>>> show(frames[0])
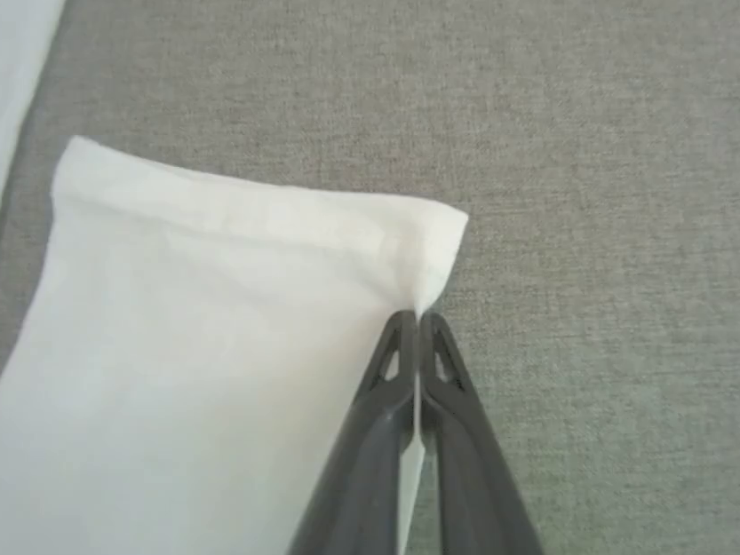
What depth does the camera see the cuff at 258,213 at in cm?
~13cm
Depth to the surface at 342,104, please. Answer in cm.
~13cm
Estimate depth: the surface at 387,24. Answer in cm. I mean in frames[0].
~13cm
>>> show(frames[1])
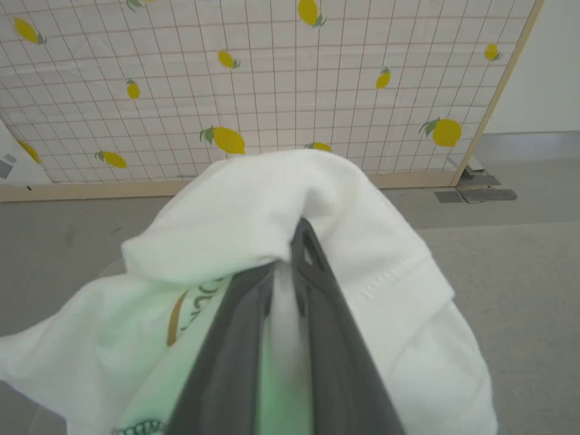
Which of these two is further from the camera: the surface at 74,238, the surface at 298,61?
the surface at 74,238
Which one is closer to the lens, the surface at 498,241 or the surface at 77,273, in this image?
the surface at 498,241
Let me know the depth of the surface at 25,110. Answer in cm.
~69cm
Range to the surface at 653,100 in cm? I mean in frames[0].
~12cm
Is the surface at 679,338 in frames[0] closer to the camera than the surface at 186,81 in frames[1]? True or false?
true
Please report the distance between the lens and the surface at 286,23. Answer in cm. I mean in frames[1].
~60cm
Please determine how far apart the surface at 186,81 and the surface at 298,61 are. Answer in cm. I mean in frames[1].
~26cm
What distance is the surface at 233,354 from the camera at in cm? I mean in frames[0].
~12cm
